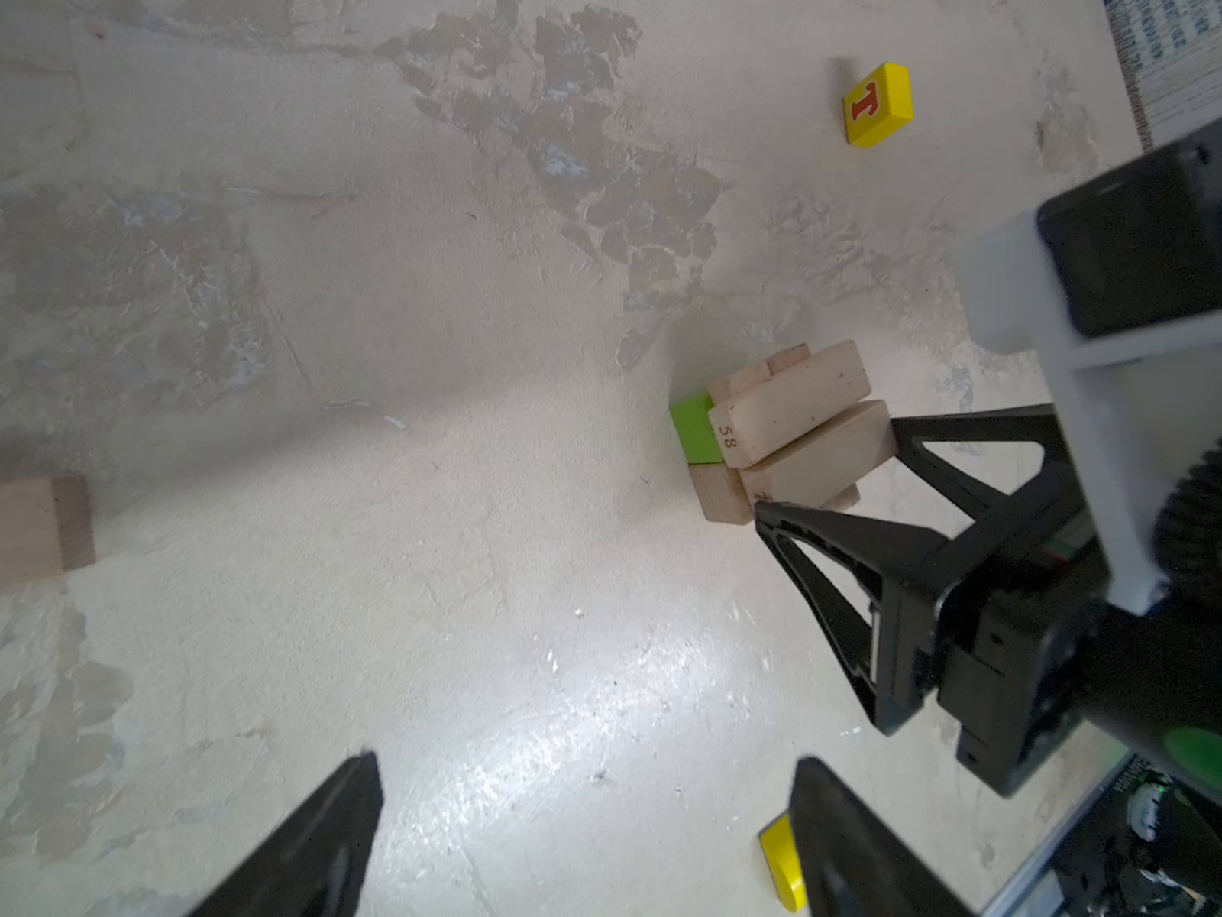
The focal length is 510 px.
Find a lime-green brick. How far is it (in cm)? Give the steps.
Pixel: (688, 412)
Edge pixels: (688, 398), (710, 463)
Size in pixels = sqrt((710 - 688)**2 + (463 - 398)**2) = 69 px
Real size ~ 3.1 cm
Distance = focal length * real size / size in pixels = 510 * 3.1 / 69 = 22.9 cm
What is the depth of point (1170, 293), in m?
0.10
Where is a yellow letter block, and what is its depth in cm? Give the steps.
Pixel: (877, 106)
Edge pixels: (860, 82), (896, 130)
Size in pixels = sqrt((896 - 860)**2 + (130 - 82)**2) = 60 px
Real size ~ 3.5 cm
Distance = focal length * real size / size in pixels = 510 * 3.5 / 60 = 29.8 cm
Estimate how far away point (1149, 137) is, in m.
0.47
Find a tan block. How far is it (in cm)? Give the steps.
Pixel: (11, 529)
Edge pixels: (1, 482), (16, 582)
Size in pixels = sqrt((16 - 1)**2 + (582 - 482)**2) = 101 px
Real size ~ 2.9 cm
Distance = focal length * real size / size in pixels = 510 * 2.9 / 101 = 14.6 cm
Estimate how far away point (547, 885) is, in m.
0.22
